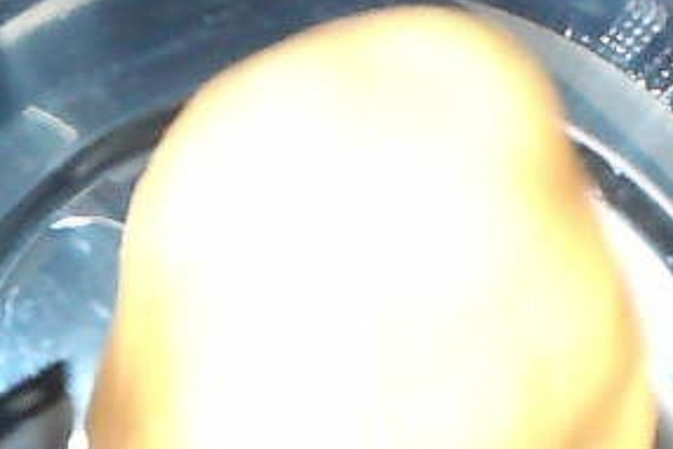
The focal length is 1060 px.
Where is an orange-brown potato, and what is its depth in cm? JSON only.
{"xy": [354, 306], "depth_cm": 9.2}
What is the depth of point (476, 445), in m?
0.089
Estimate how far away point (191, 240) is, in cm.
9.7
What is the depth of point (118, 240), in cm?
16.2
